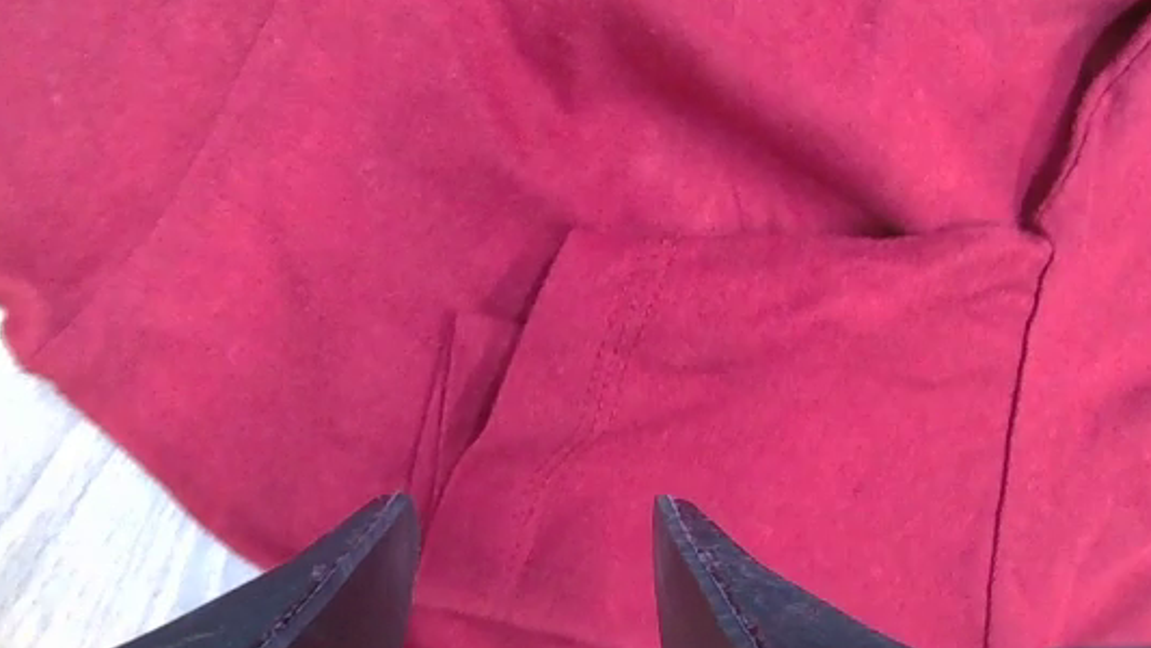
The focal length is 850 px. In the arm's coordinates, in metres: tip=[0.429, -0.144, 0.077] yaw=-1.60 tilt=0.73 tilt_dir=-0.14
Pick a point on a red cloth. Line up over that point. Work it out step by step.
Red cloth: pixel (733, 387)
Spot straight below the gripper: (520, 455)
Error right in the image ≈ 0.053 m
Error up in the image ≈ 0.015 m
Image right, in the arm's axes = (cos(yaw), sin(yaw)) = (cos(-1.60), sin(-1.60)) = (-0.029, -1.000)
Image up, in the arm's axes = (-sin(yaw), cos(yaw)) = (1.000, -0.029)
Move = error right · image right + error up · image up = 0.053 · (-0.029, -1.000) + 0.015 · (1.000, -0.029) = (0.013, -0.053) m
New position = tip + move = (0.429, -0.144) + (0.013, -0.053) = (0.442, -0.197) m
Length of the move = √(0.013² + (-0.053)²) = 0.055 m
Already lined up (within 0.02 m)? 0.055 ≥ 0.02, so no
